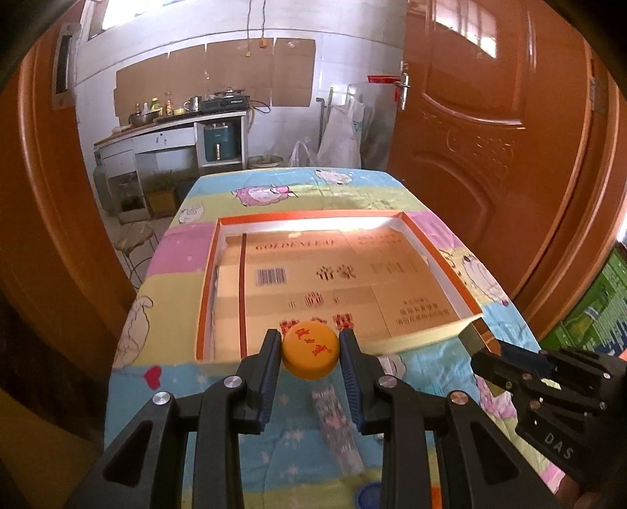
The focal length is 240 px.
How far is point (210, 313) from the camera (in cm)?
22.9
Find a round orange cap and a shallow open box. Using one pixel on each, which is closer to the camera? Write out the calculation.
Round orange cap: at (310, 354), depth ≈ 11.1 cm
Shallow open box: at (427, 337), depth ≈ 21.3 cm
Comparison: 11.1 < 21.3
Answer: round orange cap
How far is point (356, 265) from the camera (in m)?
0.306
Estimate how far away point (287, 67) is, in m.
1.407
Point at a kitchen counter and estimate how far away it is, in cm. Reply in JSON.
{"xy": [173, 123], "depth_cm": 113.5}
